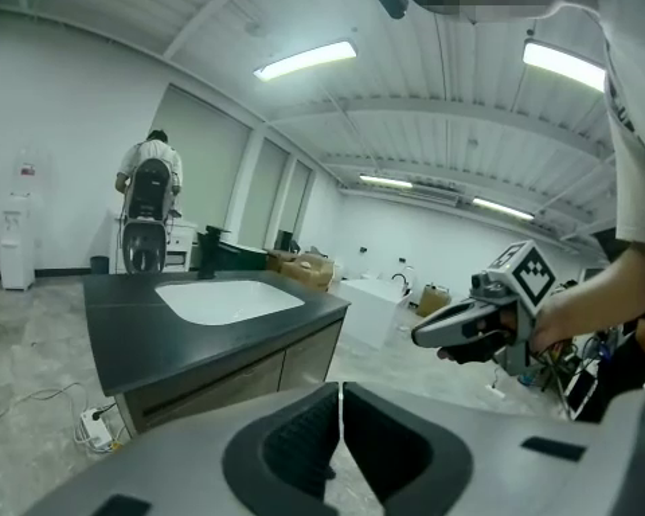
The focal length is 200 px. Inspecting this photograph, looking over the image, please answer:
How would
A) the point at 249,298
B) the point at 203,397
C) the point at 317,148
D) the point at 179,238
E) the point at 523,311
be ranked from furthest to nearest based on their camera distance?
1. the point at 317,148
2. the point at 179,238
3. the point at 249,298
4. the point at 203,397
5. the point at 523,311

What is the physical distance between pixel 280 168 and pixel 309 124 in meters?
1.132

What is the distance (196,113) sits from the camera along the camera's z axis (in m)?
2.492

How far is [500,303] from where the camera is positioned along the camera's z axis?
183 mm

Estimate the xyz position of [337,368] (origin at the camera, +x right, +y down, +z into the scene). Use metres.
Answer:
(0.121, 0.927, 1.545)

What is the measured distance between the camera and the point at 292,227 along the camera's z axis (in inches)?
192.62

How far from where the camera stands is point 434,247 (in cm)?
438.1

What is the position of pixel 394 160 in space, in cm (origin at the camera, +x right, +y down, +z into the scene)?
(138.9, -196.1, 373.7)

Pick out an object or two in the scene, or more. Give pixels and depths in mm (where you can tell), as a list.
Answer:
- power strip (96, 432)
- white sink (226, 297): 660 mm
- person (156, 152)
- dark cabinet (132, 332)

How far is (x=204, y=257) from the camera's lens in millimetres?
688

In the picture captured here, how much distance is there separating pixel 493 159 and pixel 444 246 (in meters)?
2.316

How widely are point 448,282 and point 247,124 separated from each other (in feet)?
16.963

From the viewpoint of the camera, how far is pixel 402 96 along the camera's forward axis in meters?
2.020

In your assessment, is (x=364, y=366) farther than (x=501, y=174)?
No

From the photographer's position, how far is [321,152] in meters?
4.413

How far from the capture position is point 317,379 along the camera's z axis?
0.808 m

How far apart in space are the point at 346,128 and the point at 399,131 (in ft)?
2.947

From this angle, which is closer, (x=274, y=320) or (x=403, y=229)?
(x=274, y=320)
